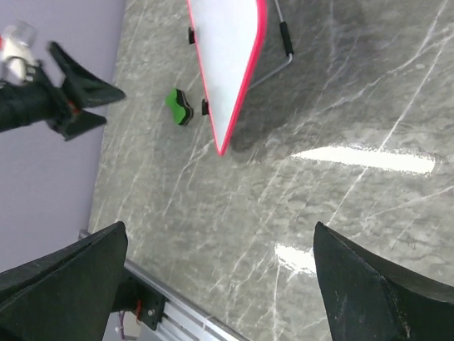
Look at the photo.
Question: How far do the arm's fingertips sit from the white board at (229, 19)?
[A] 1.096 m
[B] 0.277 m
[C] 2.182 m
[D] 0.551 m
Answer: B

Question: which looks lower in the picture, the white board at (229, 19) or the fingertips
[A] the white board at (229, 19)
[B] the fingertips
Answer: B

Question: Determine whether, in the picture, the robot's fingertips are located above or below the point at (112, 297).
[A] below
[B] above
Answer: B

